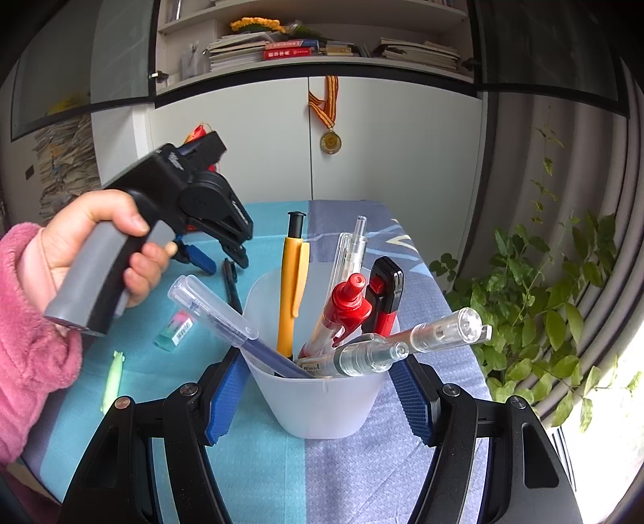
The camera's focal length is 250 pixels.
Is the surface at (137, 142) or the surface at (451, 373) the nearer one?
surface at (451, 373)
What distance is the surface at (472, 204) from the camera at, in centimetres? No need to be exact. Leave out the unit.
69
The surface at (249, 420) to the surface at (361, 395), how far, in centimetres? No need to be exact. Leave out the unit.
9
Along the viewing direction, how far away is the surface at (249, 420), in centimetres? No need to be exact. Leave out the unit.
15
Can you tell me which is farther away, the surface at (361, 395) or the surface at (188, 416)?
surface at (361, 395)
